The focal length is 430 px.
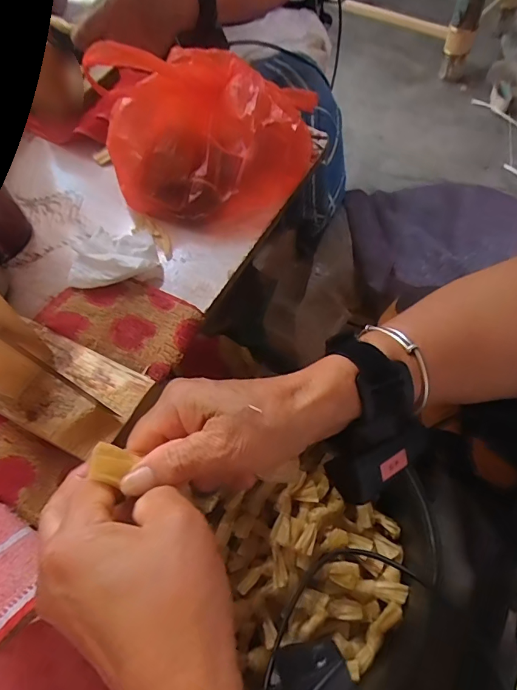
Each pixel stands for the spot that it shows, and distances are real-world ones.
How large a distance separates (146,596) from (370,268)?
52.1 centimetres

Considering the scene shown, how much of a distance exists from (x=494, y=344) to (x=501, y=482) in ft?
0.487

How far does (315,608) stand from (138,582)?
1.007 ft

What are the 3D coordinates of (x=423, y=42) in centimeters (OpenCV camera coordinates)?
(49.6, -90.9, 129.7)

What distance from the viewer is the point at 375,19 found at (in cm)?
124.0

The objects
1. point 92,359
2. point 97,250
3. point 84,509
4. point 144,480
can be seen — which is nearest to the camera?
point 84,509

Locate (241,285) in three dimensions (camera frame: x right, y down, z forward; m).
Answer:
(-0.031, -0.107, 0.771)

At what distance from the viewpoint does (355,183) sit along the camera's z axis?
1.097 m

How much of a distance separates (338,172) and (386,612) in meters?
0.523

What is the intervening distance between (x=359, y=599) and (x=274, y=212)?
0.392m

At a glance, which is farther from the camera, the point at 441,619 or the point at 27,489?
the point at 441,619

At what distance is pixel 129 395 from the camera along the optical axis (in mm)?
310

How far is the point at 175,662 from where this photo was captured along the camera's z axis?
0.157 metres

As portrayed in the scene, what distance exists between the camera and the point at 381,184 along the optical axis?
1.089 meters

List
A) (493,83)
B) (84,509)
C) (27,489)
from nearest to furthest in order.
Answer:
(84,509)
(27,489)
(493,83)

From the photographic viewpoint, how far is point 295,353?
0.594 metres

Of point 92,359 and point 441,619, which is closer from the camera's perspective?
point 92,359

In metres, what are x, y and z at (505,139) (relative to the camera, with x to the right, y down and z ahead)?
(0.677, -0.563, 1.181)

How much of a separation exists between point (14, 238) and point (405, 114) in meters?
1.202

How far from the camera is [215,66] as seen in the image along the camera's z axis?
404mm

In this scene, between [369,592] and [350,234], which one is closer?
[369,592]

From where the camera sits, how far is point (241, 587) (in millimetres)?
405

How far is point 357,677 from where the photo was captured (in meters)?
0.397
